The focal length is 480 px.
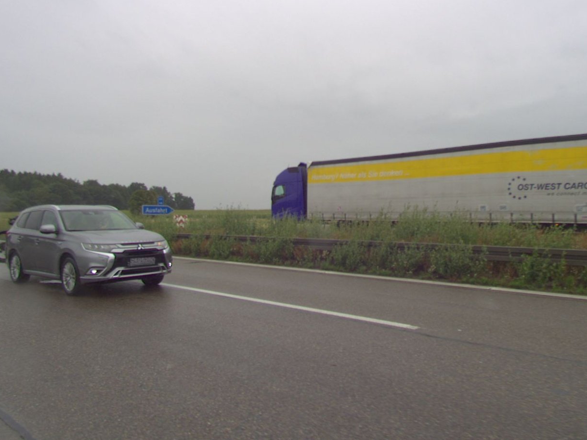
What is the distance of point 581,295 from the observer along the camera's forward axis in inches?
321

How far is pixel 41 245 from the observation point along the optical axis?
1036 centimetres

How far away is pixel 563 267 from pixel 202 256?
11.2 meters

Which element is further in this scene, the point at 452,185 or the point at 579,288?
the point at 452,185

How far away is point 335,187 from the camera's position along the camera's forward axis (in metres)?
22.9

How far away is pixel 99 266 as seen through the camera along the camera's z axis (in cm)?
1074

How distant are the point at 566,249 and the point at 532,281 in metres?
0.86

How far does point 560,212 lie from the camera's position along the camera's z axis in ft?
52.7

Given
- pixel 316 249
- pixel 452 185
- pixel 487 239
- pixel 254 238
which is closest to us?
pixel 487 239

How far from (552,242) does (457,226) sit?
1963 mm

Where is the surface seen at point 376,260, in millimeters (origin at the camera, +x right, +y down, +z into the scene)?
(1997, 937, 11451)

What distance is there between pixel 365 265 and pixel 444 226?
2.13 meters

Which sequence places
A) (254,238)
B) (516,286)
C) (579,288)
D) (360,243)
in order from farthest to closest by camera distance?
(254,238), (360,243), (516,286), (579,288)

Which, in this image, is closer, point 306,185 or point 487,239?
point 487,239

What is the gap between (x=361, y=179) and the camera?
71.5 ft

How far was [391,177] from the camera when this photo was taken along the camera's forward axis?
20676mm

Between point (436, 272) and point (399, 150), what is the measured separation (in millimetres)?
10410

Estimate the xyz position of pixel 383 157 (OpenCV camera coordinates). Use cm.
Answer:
(390, -264, 2062)

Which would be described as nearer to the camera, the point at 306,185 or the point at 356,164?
the point at 356,164

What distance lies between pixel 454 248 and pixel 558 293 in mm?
2395

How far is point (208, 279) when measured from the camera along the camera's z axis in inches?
424

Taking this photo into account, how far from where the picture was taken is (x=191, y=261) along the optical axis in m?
15.8

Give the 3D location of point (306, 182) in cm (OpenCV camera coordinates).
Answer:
(70, -187, 2437)
